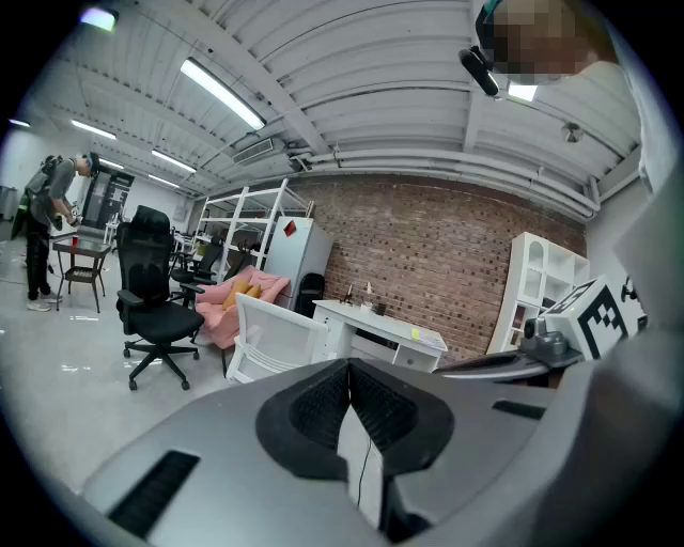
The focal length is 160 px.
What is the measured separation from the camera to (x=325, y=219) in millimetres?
2280

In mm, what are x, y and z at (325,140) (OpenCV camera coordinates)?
(-294, -2076, 2028)

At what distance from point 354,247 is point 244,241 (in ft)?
4.545

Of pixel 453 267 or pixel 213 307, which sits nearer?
pixel 213 307

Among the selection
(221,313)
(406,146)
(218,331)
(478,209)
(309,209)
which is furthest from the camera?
(309,209)

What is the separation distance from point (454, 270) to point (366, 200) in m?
1.415

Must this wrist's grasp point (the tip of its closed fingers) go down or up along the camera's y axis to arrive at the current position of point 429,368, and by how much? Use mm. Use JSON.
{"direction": "down", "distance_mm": 691}

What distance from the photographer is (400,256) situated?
1.796m

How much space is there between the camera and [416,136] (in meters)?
1.500

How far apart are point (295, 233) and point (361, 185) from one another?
121.9 centimetres

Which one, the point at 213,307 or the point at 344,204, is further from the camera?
the point at 344,204

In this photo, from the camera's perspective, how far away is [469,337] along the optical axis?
1.382 meters

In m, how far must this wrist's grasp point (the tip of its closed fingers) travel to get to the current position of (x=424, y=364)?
1.450

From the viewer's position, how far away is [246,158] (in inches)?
89.79

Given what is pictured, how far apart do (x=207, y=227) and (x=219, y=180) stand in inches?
62.59

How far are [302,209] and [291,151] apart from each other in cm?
103.4

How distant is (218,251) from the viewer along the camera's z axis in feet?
6.819

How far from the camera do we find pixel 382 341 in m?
1.750

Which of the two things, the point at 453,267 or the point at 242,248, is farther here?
the point at 242,248

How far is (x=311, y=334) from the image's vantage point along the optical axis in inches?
24.47

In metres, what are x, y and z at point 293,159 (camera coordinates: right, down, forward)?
(-0.821, -1.863, 2.187)

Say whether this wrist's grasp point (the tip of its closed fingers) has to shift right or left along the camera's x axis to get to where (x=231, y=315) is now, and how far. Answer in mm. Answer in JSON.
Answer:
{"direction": "left", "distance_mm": 859}

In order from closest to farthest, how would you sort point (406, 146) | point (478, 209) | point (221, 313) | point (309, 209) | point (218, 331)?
point (218, 331) → point (221, 313) → point (478, 209) → point (406, 146) → point (309, 209)

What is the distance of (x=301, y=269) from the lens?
1.658 meters

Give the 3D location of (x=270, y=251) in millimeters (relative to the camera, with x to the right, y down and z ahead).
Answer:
(-866, -284, 1783)

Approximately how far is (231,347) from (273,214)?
1591mm

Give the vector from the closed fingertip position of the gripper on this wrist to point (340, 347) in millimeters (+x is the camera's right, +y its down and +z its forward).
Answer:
(-50, 650, 1378)
